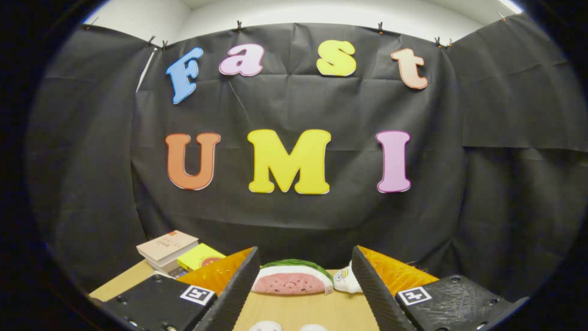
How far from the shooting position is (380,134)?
0.769 metres

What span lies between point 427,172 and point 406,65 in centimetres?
65.9

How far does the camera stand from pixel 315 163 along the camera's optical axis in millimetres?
797

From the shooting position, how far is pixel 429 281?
0.220 ft

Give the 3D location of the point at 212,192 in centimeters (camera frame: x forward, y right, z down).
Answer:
(83.9, -38.4, 14.2)

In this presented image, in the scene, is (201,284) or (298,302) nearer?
(201,284)

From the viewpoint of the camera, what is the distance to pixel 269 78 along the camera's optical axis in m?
0.816

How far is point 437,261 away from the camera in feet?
2.292

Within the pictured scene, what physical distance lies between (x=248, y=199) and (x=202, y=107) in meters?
0.572

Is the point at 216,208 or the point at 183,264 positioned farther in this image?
the point at 216,208

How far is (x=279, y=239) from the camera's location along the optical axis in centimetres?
79.6

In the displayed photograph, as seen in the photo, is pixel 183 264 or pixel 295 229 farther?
pixel 295 229

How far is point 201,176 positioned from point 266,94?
0.534m

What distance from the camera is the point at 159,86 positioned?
0.857 metres

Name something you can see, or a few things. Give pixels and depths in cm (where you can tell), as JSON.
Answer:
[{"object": "yellow book", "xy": [199, 257], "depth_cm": 59.7}, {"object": "small white plush", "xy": [347, 280], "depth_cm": 50.0}, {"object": "wooden table", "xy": [342, 321]}, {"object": "watermelon-slice plush", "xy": [293, 278], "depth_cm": 51.0}]

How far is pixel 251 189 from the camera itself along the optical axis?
2.691ft

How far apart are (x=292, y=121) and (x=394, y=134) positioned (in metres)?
0.458

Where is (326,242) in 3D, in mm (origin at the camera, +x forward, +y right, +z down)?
(779, 136, 389)
